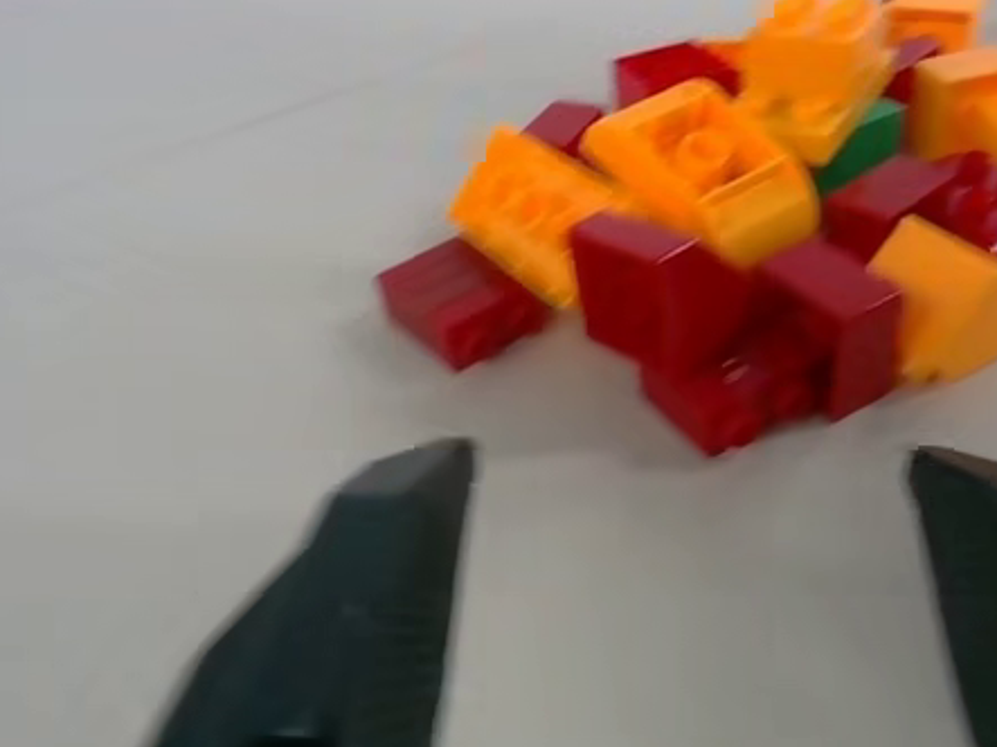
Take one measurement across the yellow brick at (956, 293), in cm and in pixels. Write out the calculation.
Actual span ≈ 3.3 cm
Endpoints: (936, 225), (978, 368)
Span in the image = √((978 − 936)² + (368 − 225)²) = 149 px
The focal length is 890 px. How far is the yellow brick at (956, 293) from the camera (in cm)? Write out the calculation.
Distance = focal length × actual span / span in the image = 890 × 3.3 / 149 = 19.7 cm
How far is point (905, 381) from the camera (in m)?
0.20
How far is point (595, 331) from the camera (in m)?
0.21
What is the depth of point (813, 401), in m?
0.20
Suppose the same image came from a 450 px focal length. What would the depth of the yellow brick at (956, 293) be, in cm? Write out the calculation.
Distance = focal length × actual span / span in the image = 450 × 3.3 / 149 = 10.0 cm
